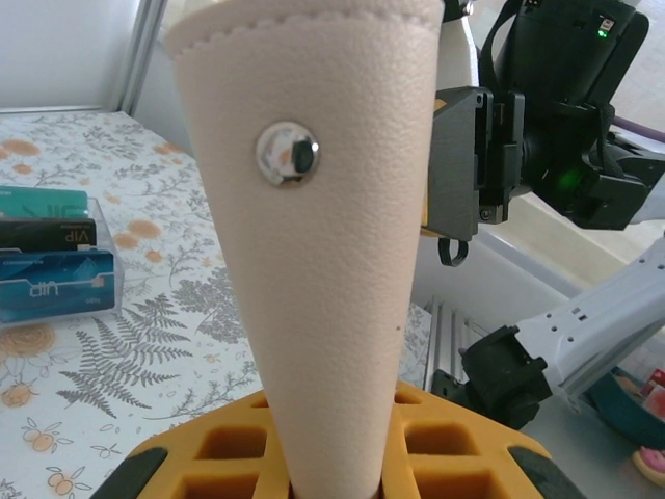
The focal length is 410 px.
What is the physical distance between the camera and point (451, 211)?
0.158m

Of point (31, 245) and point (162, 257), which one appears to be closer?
point (31, 245)

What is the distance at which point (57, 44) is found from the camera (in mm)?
656

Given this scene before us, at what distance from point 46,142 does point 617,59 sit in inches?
26.37

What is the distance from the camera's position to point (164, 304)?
45.1cm

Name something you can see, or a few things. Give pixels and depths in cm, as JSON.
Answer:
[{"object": "silver snap", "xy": [288, 153], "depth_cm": 4.0}]

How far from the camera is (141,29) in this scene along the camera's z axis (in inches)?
29.57

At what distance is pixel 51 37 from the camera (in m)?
0.641

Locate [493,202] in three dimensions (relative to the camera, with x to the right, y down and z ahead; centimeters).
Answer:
(7.7, -2.2, 19.1)

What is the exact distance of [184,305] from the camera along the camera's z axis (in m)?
0.463

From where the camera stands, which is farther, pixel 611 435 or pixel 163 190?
pixel 611 435

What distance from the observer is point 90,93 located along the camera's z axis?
769mm

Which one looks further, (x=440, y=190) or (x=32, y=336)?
(x=32, y=336)

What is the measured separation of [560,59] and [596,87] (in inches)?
1.21

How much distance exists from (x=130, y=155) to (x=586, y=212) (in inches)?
25.79

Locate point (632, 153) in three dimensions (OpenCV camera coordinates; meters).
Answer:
(0.206, -0.065, 0.274)

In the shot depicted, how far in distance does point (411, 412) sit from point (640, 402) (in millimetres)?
849

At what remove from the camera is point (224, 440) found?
0.232ft
